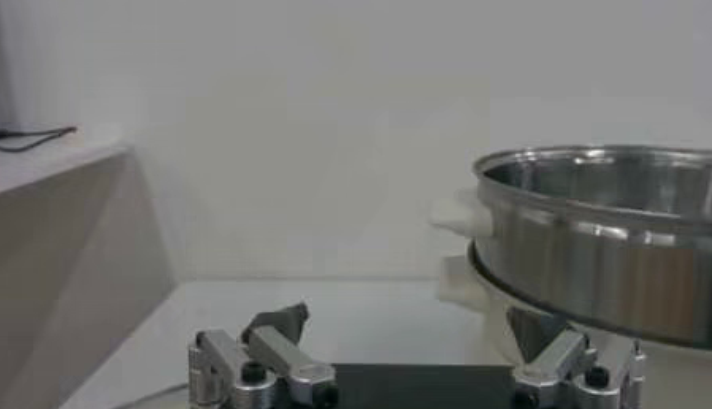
Prompt: For this image, determine the depth of the spot at pixel (481, 175).
Response: approx. 39.0 centimeters

Prompt: I'd like the distance from the camera to the spot at pixel (432, 57).
Response: approx. 67.9 centimeters

Prompt: Quick one: depth of the spot at pixel (646, 328)?
Response: approx. 28.6 centimeters

Prompt: please estimate depth for the spot at pixel (159, 194)
Response: approx. 75.6 centimeters

Prompt: what is distance of the spot at pixel (121, 273) to the camera
Response: approx. 79.2 centimeters

Prompt: For this image, is the spot at pixel (153, 267) less than 50 centimeters away from the camera? Yes or no?
Response: no

